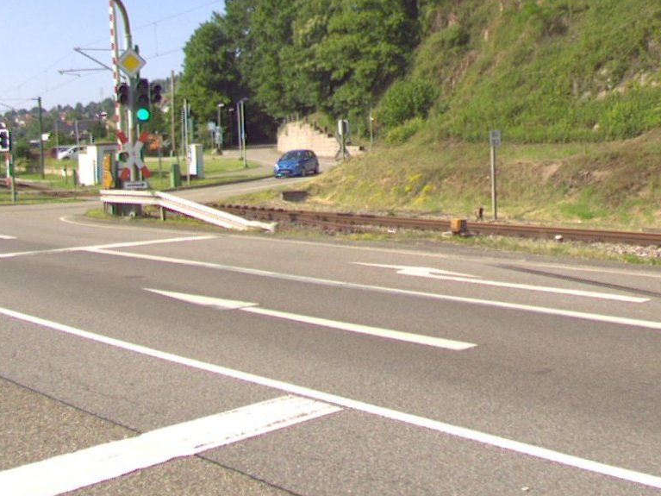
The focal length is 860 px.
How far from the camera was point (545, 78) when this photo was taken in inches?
1217

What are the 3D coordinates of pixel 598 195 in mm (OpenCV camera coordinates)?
(7055, -1336, 22213)

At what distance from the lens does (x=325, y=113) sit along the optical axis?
7594 centimetres

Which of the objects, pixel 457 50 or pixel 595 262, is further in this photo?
pixel 457 50

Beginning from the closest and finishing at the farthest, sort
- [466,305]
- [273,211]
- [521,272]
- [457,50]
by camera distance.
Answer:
[466,305]
[521,272]
[273,211]
[457,50]

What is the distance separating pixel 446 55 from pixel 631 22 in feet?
119

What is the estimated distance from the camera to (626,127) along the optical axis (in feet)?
85.0

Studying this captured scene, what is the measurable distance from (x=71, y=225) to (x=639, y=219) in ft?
60.2

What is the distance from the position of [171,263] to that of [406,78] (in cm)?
5506

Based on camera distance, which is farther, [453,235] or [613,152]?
[613,152]

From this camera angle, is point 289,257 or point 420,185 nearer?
point 289,257

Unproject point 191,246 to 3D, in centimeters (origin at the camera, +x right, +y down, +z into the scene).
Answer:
(-298, -6, 1898)

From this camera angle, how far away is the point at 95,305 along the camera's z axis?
10.7 m

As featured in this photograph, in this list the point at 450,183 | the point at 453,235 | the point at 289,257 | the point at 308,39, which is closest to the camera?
the point at 289,257

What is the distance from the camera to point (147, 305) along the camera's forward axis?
10.6 meters

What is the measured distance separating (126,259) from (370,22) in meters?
54.7

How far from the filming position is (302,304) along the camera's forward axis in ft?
34.5

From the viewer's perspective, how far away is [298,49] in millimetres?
74690

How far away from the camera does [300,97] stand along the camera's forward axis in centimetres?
7738

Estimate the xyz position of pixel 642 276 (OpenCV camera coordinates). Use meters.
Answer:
(4.28, 0.38, 11.69)

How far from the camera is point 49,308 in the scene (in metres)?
10.7

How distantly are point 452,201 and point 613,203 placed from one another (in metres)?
6.48

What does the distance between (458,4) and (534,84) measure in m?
37.0
